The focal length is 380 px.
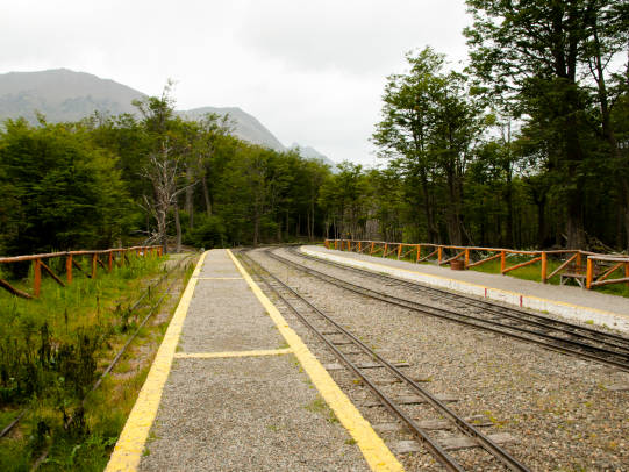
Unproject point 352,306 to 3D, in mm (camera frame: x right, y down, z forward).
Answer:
(921, 1696, 9045)

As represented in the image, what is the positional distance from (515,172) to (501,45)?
57.6ft

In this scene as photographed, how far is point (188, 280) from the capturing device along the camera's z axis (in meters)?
12.7

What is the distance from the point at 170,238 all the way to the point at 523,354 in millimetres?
42454

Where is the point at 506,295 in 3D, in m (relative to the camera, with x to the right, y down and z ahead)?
(4.99, 1.56, 9.83)

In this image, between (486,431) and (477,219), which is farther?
(477,219)

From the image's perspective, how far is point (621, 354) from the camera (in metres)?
5.56

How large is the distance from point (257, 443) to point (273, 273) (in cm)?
1257

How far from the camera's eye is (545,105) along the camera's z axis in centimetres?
1338

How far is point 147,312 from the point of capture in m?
7.96

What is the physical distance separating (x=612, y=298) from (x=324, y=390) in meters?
8.58

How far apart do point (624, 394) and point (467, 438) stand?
2426mm

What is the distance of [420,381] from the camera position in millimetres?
4467

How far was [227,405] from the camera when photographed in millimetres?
3691

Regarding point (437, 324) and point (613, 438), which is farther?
point (437, 324)

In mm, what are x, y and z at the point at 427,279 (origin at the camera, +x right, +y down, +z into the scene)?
(3947, 1530, 13198)

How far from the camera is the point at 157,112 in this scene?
3501 centimetres

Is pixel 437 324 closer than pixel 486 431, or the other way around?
pixel 486 431

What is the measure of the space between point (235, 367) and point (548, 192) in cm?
1424

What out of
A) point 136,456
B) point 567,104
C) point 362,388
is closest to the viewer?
point 136,456

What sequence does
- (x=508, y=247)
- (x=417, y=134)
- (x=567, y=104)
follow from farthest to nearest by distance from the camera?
(x=508, y=247) → (x=417, y=134) → (x=567, y=104)

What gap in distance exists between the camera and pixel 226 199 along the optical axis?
161ft

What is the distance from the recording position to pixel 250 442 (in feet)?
10.0
